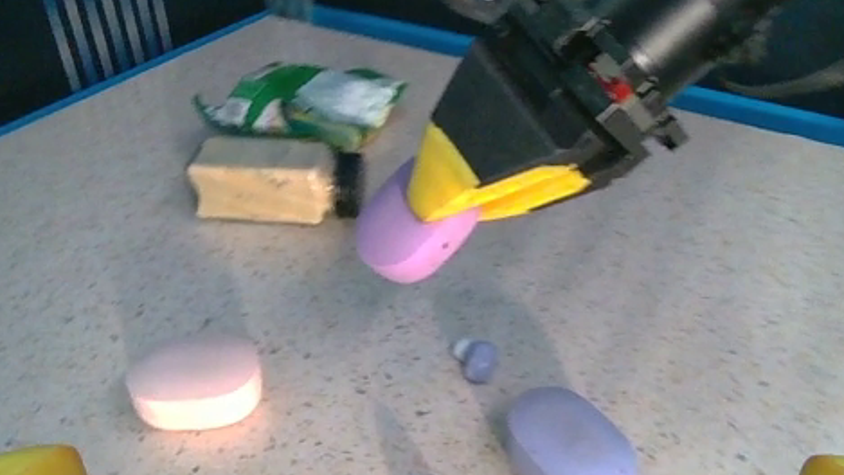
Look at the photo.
Prompt: Hey, quick question: would the pink case seen at x=197, y=380 be narrow enough for the gripper if the fingers open to 2.5 cm?
Response: no

Prompt: Compared with the purple earbud, is the pink case seen at x=197, y=380 on the right or the left in the picture?
Response: left

Prompt: To land on the lilac case seen at x=573, y=454, should the pink case seen at x=197, y=380 move up or down on screen?
Response: down

Prompt: The pink case seen at x=197, y=380 stays put; if you carried the lilac case seen at x=573, y=454 there, would you move it right or left across the image?
Response: left

Prompt: The lilac case seen at x=573, y=454 stays where it is. Does the purple earbud need to move up or down in the image to get there?
Response: down

